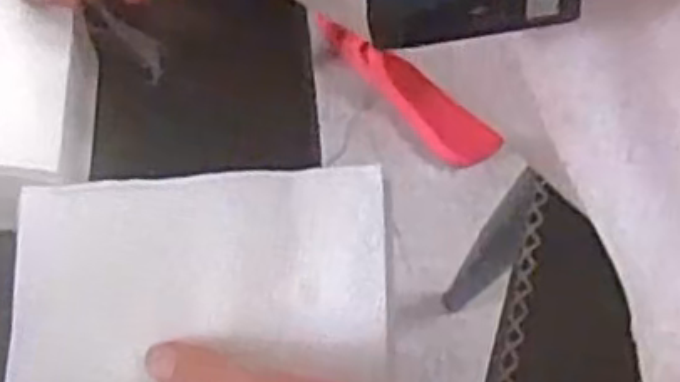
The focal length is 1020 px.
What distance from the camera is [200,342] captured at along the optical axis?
0.370 metres

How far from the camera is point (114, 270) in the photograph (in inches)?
14.89

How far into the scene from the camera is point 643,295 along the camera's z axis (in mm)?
368

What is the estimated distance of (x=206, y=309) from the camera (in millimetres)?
374

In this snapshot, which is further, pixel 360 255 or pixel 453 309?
pixel 453 309

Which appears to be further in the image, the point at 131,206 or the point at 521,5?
the point at 131,206

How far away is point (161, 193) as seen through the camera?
383mm

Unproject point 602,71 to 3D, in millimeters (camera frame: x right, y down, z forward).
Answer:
(94, -43, 378)

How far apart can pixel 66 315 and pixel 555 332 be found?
20.5 cm

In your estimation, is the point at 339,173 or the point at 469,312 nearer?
the point at 339,173

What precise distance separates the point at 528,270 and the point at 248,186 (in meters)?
0.144

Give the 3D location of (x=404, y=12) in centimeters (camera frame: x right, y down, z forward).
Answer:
(2.1, -5.9, 34.5)

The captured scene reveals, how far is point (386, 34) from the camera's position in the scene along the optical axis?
349mm

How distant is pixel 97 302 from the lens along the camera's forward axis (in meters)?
0.375

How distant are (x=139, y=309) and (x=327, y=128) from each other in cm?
59.9

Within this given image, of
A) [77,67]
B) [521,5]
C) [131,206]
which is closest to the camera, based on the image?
[521,5]

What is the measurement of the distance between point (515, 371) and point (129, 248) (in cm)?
17.3

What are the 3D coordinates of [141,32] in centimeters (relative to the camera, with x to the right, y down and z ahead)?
(-9.1, -7.2, 46.3)

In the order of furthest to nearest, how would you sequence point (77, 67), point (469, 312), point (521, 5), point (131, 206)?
point (469, 312) > point (77, 67) > point (131, 206) > point (521, 5)

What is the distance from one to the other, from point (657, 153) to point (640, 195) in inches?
0.62

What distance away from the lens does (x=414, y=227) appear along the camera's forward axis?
0.925 m

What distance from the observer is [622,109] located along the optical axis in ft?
1.220

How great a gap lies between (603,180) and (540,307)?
87 mm
